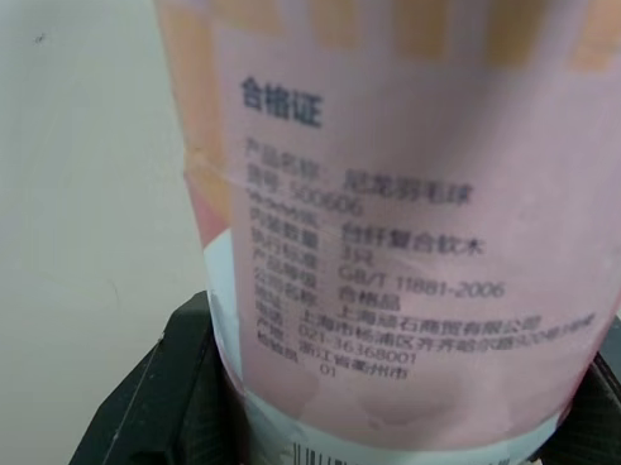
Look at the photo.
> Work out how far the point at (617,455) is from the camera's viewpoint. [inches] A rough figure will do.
2 in
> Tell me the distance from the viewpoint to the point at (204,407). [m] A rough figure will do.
0.06 m
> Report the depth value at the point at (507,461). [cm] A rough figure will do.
6 cm
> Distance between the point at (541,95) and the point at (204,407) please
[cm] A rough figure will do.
5 cm
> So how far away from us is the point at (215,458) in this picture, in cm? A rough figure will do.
7 cm
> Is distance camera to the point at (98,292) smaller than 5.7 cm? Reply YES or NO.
NO
